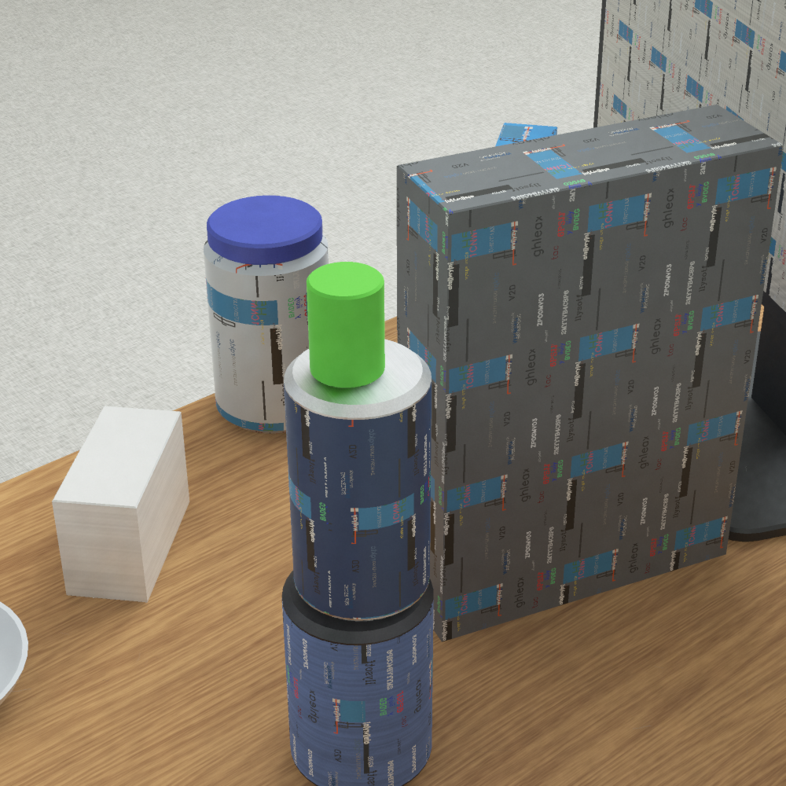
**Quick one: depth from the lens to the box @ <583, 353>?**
81.3 cm

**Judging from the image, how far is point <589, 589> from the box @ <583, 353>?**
16.7 cm

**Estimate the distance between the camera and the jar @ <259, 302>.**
99.6 cm

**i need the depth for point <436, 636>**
88.4 cm

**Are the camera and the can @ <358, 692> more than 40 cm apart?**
Yes

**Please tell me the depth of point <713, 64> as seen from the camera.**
103.1 cm

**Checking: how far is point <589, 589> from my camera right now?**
90.8 cm

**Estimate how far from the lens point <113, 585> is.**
90.6 cm

